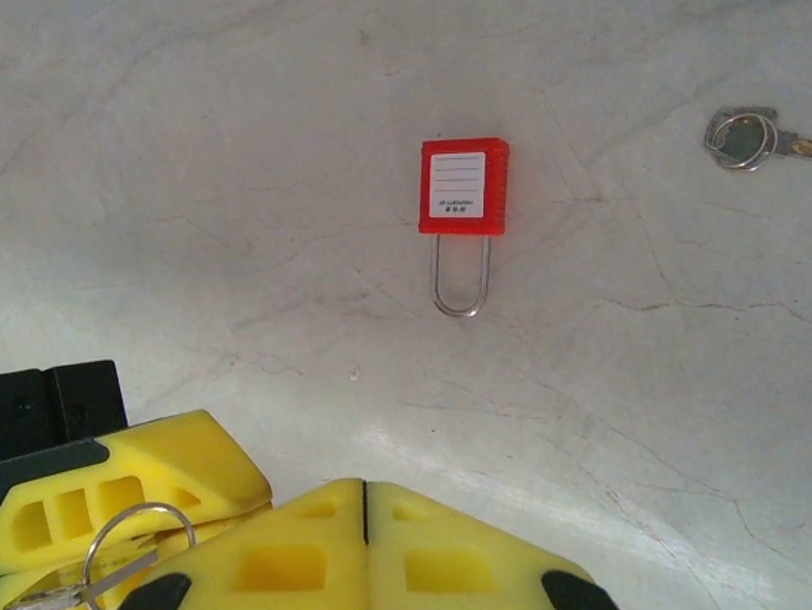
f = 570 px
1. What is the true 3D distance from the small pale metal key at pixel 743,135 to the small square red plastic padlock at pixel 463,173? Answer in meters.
0.114 meters.
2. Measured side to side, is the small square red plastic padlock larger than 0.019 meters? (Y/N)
Y.
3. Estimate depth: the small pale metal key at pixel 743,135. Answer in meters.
0.229 meters.
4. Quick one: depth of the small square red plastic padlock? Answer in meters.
0.268 meters.
